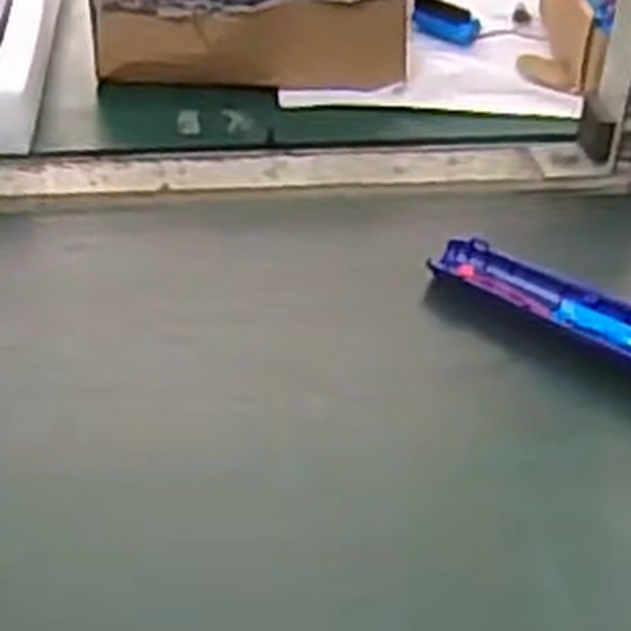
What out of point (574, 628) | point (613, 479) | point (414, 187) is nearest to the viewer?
point (574, 628)

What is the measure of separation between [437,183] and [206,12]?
0.599 feet

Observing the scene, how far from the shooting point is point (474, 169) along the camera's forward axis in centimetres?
78.5

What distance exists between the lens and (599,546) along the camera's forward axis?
579mm

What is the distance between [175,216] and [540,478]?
252 millimetres

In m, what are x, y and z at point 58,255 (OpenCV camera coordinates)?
(-0.138, -0.032, 0.682)

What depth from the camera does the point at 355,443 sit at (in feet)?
1.94

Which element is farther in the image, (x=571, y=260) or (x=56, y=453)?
(x=571, y=260)

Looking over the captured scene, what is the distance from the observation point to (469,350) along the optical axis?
2.172 feet

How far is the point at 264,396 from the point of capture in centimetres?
59.8

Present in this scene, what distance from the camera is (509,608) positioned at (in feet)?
1.82

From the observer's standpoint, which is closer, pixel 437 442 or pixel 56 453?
pixel 56 453

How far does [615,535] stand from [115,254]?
0.958 ft

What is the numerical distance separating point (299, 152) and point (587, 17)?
0.23m

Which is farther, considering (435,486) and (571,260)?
(571,260)

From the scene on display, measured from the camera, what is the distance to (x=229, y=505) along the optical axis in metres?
0.55

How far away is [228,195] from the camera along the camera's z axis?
0.74 meters

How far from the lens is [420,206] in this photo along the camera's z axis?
75.2 centimetres

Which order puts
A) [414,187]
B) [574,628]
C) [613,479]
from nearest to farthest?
1. [574,628]
2. [613,479]
3. [414,187]

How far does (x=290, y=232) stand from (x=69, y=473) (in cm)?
21.9

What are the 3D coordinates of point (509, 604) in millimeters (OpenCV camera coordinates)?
(83, 123, 555)

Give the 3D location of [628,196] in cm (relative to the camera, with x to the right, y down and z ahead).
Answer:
(19.6, -7.4, 80.0)

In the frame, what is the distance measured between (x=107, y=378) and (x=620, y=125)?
36.0 centimetres
